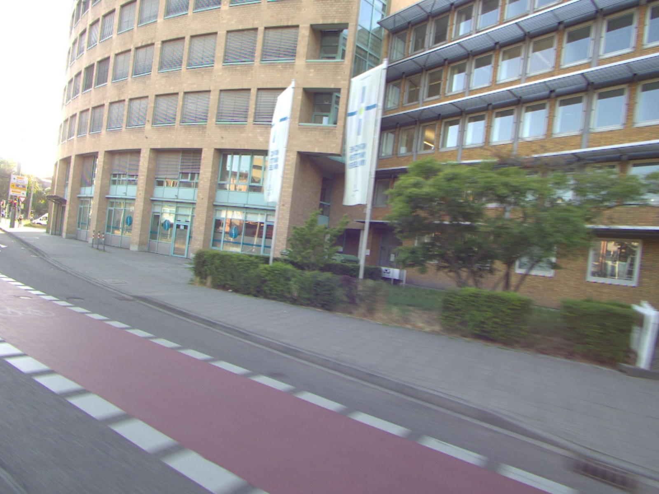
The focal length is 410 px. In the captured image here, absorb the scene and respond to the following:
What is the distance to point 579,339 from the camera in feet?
25.6

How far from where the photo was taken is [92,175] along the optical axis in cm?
3216

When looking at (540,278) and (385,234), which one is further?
(385,234)

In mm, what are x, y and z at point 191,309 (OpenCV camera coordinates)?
(-3053, 1338, 8831)

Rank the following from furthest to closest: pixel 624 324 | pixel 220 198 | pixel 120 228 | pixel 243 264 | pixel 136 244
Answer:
pixel 120 228 > pixel 136 244 > pixel 220 198 > pixel 243 264 > pixel 624 324

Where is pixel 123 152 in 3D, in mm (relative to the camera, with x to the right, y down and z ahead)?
(-15189, -6718, 29488)

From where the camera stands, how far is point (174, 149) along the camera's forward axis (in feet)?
85.7

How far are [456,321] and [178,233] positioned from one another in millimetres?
21727

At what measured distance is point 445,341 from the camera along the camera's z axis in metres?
8.14

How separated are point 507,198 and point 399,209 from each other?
7.46ft

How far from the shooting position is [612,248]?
20.8 metres

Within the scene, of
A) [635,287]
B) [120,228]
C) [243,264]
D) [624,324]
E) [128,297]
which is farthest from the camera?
[120,228]

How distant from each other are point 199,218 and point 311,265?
39.9 feet

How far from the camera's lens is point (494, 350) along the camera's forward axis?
7875 millimetres

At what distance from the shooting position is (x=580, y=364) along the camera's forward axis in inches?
300

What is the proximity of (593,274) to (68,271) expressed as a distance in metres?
21.3

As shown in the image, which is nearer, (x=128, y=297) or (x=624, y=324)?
(x=624, y=324)

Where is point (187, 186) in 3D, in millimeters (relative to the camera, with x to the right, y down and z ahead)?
(-9655, -3924, 27190)

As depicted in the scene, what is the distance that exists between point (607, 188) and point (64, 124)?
140ft

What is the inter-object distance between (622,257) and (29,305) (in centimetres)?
2389

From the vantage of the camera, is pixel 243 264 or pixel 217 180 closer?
pixel 243 264

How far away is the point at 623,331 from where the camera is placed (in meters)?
7.50

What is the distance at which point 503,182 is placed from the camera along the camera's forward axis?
26.7 ft
